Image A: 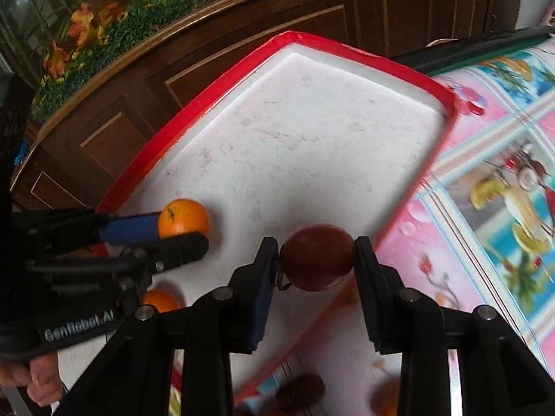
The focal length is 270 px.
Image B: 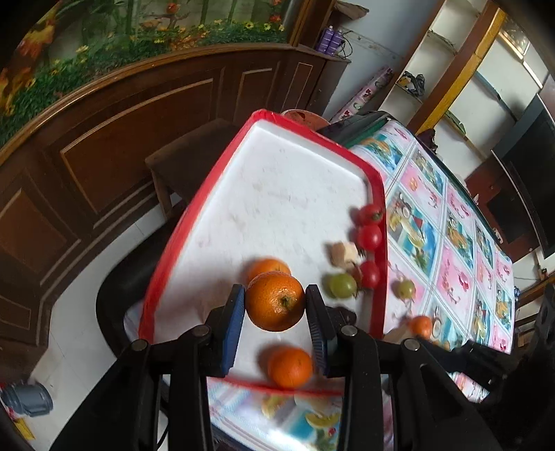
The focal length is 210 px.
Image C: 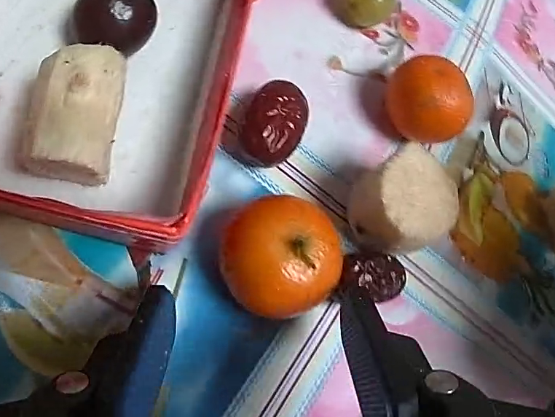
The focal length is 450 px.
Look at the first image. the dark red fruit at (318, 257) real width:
3.4 cm
